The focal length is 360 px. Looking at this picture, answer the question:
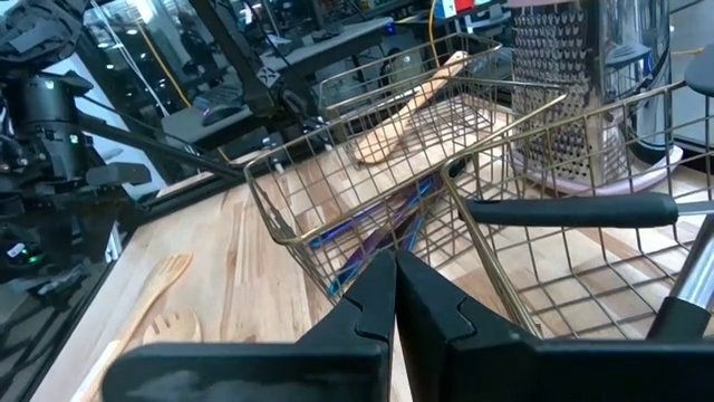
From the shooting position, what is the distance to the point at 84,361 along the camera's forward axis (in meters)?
0.410

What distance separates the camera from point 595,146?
0.325 metres

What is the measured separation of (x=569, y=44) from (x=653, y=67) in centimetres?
7.5

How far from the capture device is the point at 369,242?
418 mm

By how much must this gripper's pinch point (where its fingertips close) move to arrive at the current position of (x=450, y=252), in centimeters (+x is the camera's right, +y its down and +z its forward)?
(7.8, 3.3, 25.9)

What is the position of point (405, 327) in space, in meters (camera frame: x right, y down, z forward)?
(0.010, 0.030, 0.086)

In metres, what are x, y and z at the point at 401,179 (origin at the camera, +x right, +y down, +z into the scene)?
(0.055, -0.034, 0.534)

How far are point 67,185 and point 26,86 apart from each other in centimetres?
10.8

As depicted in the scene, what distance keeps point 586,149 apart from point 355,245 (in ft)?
0.846

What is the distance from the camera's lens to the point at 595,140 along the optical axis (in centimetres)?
32.3

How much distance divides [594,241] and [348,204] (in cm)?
30.6

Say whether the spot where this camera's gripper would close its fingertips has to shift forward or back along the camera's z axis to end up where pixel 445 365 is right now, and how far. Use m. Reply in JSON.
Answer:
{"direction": "back", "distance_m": 0.050}

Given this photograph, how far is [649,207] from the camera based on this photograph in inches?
7.69

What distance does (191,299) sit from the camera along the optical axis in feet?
1.468

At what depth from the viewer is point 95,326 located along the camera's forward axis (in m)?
0.463

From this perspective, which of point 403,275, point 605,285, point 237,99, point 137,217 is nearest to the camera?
point 403,275

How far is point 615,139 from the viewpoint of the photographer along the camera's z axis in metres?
0.321

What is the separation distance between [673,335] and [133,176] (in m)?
0.468

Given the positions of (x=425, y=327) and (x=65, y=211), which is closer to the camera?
(x=425, y=327)

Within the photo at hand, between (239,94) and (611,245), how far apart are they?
111.2 cm

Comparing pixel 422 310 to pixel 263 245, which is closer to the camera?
pixel 422 310

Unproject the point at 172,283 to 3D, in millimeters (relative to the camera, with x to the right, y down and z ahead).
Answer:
(-265, 112, 495)

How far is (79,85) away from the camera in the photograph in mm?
415

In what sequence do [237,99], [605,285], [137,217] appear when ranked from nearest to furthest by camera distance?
[605,285] → [137,217] → [237,99]

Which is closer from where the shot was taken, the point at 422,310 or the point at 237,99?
the point at 422,310

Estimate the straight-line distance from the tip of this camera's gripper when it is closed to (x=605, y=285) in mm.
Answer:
252

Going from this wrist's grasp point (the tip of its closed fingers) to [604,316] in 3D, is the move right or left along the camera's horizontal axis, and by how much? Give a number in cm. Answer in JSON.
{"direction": "right", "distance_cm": 16.4}
